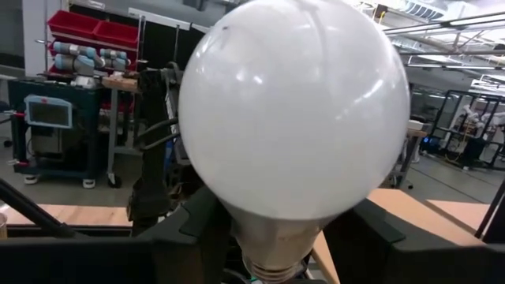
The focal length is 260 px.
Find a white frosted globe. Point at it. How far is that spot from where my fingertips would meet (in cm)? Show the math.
Where the fingertips would meet: pixel (278, 186), depth ≈ 10.9 cm
White frosted globe: pixel (293, 110), depth ≈ 5.6 cm
Ahead = object depth - fingertip depth = 5.6 - 10.9 = -5.3 cm
Right of the fingertips ≈ -0.2 cm
Down from the fingertips ≈ -2.6 cm
Straight-line distance = sqrt(ahead^2 + right^2 + down^2) = sqrt((-5.3)^2 + (-0.2)^2 + (-2.6)^2) = 5.9 cm
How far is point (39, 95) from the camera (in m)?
1.910
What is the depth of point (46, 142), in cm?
208.1
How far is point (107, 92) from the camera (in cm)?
225.8
